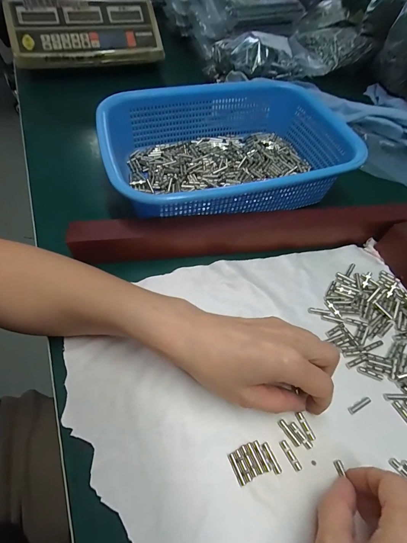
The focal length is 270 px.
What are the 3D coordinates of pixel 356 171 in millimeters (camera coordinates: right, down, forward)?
(216, -141, 384)

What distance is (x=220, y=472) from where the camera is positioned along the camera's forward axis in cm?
19.4

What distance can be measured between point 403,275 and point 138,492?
0.31 metres

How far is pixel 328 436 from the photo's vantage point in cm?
21.1

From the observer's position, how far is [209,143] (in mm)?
405

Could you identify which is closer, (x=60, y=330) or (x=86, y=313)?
(x=86, y=313)

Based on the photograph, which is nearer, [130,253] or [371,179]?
[130,253]

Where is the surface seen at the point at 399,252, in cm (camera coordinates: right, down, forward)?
(20.8, -2.0, 28.9)

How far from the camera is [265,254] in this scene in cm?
30.7

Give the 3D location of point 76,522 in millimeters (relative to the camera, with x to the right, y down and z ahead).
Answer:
(-83, 163, 177)

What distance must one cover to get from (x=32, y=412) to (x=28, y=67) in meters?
0.56

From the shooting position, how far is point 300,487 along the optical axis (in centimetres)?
19.1

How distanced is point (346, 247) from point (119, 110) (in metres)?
0.32

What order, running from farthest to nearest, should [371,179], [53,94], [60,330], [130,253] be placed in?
1. [53,94]
2. [371,179]
3. [130,253]
4. [60,330]

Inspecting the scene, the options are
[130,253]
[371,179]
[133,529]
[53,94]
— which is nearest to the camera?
[133,529]

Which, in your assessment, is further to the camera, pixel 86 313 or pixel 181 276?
pixel 181 276

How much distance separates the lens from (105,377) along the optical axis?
224 mm

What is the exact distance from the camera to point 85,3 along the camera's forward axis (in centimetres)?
47.8

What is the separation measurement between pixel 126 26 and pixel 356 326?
0.62m

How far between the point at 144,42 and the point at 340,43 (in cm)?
38.5

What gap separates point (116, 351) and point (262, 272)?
165 mm

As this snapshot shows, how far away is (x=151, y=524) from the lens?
0.18 m

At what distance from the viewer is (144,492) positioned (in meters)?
0.18
